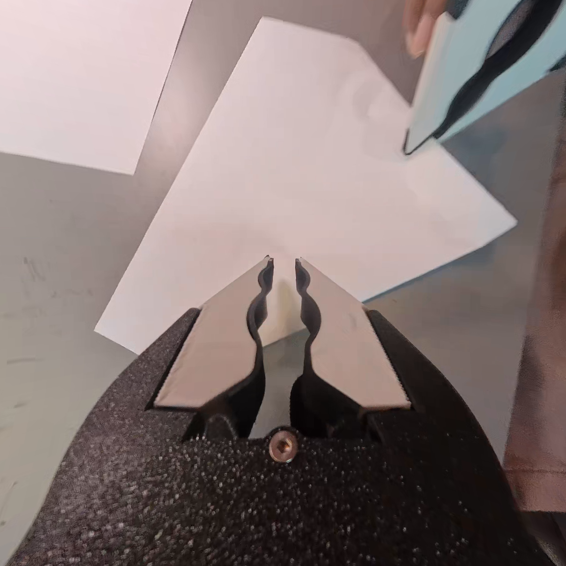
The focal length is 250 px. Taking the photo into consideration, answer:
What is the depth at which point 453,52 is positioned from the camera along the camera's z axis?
0.382ft

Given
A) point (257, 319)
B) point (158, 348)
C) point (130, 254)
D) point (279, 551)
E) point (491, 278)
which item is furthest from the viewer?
point (130, 254)

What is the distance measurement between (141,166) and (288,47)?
0.495ft

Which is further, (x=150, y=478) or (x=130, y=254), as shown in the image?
(x=130, y=254)

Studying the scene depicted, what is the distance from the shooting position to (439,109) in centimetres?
13.7

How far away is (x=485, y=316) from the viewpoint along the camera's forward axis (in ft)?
0.50

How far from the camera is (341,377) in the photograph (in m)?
0.07

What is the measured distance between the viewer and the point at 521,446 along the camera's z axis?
16.1 cm

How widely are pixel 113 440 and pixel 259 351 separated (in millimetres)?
41

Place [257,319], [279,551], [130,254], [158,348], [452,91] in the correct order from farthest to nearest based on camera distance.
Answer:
[130,254] > [452,91] > [257,319] > [158,348] > [279,551]

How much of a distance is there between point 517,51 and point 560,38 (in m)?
0.01

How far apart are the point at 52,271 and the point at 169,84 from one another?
0.564 feet

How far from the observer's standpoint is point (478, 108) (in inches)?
5.31

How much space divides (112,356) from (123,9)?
296 millimetres

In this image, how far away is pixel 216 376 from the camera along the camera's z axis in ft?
0.23

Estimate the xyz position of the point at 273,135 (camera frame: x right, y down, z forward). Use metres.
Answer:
(-0.007, -0.111, 0.192)

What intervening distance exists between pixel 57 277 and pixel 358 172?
0.758ft

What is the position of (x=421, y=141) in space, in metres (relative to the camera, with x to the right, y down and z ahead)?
(0.087, -0.088, 0.156)

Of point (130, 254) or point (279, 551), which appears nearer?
point (279, 551)

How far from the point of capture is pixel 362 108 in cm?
18.9

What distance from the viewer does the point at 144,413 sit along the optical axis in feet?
0.20

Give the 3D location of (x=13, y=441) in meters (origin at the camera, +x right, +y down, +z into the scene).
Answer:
(-0.178, 0.105, 0.167)

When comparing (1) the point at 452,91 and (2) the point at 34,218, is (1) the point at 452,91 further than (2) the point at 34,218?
No
